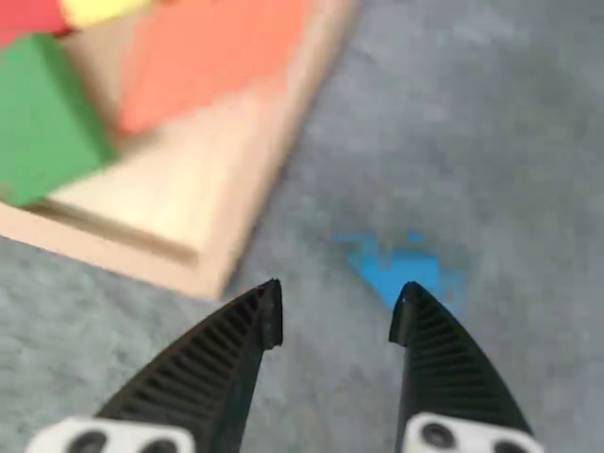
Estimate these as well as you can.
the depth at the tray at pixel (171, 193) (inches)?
5.4 in

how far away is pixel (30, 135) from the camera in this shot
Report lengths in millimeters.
113 mm

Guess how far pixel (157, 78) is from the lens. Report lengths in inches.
4.6 in

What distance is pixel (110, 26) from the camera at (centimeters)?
11.3 cm

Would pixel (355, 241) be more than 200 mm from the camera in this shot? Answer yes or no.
no

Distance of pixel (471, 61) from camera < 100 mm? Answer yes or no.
no

